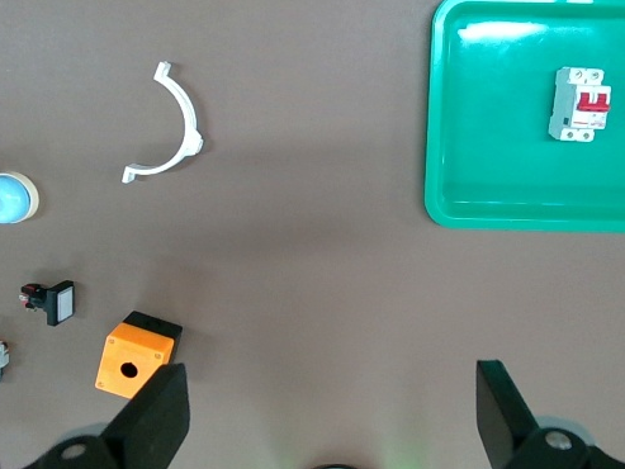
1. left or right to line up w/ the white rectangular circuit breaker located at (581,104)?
Right
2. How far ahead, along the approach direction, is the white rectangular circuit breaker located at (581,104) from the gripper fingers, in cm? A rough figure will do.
~34 cm
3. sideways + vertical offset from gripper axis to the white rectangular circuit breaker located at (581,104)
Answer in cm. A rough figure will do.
Right: 23 cm, up: 11 cm
